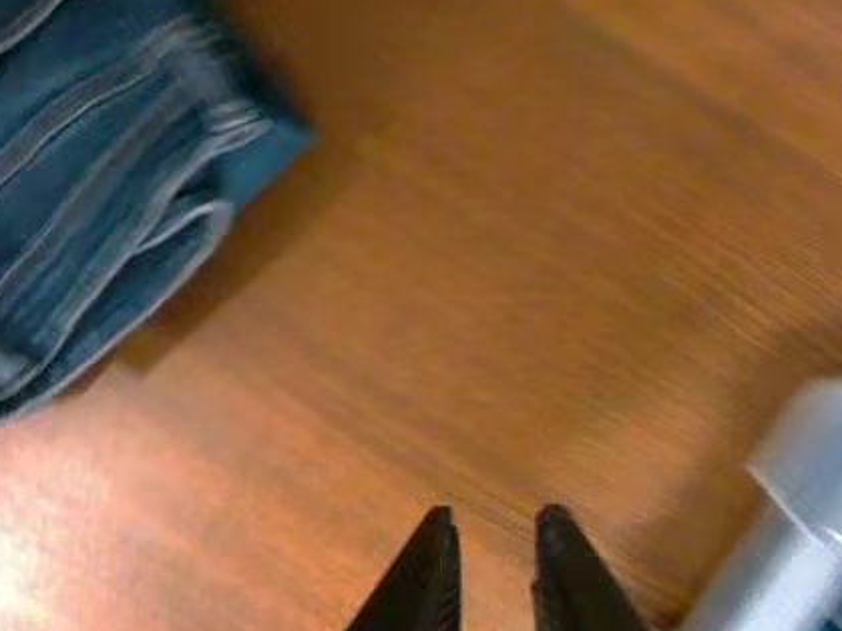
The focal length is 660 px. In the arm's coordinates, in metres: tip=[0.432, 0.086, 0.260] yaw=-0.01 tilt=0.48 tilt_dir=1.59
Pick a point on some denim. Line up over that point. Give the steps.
Denim: at (81, 129)
Going straight down, the gripper lands at: (509, 382)
Error right in the image: about -0.204 m
Error up in the image: about 0.122 m
Image right, in the arm's axes = (cos(yaw), sin(yaw)) = (cos(-0.01), sin(-0.01)) = (1.000, -0.010)
Image up, in the arm's axes = (-sin(yaw), cos(yaw)) = (0.010, 1.000)
Move = error right * image right + error up * image up = -0.204 * (1.000, -0.010) + 0.122 * (0.010, 1.000) = (-0.203, 0.124) m
Target = tip + move = (0.432, 0.086) + (-0.203, 0.124) = (0.229, 0.210) m
Distance to move = sqrt((-0.203)^2 + 0.124^2) = 0.238 m
Already lined up (within 0.02 m)? 0.238 >= 0.02, so no
